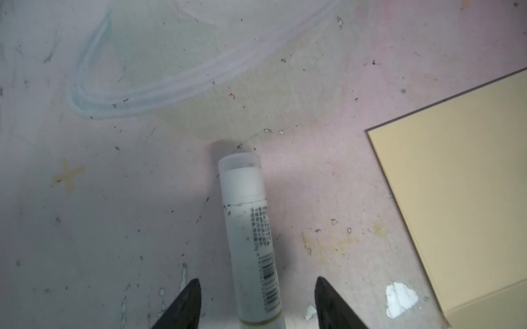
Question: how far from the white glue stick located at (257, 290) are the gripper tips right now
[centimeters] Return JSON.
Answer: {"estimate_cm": 0.2}

